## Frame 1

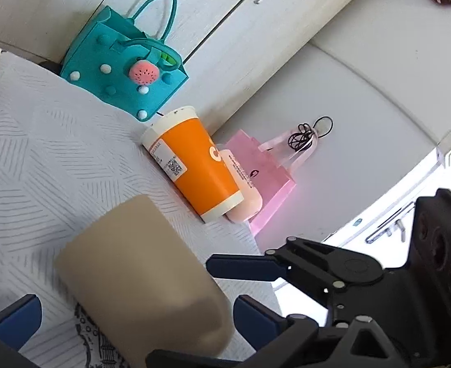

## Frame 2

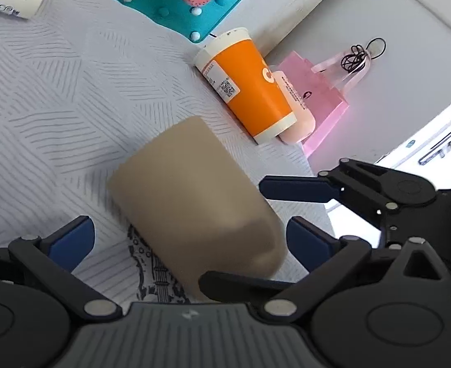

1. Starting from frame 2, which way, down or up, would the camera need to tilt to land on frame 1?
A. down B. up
B
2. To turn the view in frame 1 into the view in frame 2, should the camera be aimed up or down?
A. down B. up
A
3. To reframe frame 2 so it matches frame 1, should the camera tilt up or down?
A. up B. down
A
